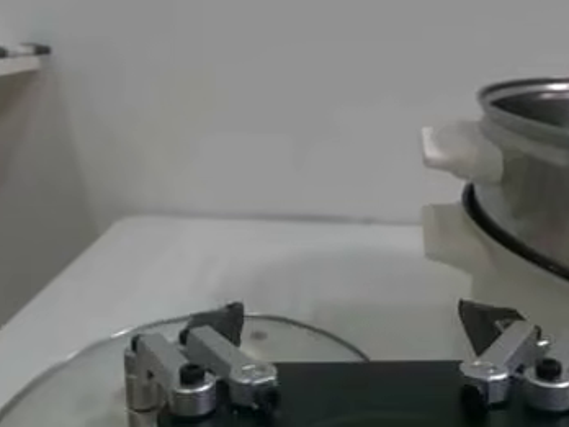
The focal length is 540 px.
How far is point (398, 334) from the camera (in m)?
0.48
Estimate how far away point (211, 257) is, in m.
0.61
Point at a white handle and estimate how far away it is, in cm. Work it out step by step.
Location: (460, 154)
Opposite edges: (422, 152), (499, 152)
Apparent size = 499 − 422 = 77 px
Physical size ≈ 4.5 cm
Depth = focal length × physical size ÷ apparent size = 540 × 4.5 ÷ 77 = 31.6 cm
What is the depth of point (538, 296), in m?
0.29
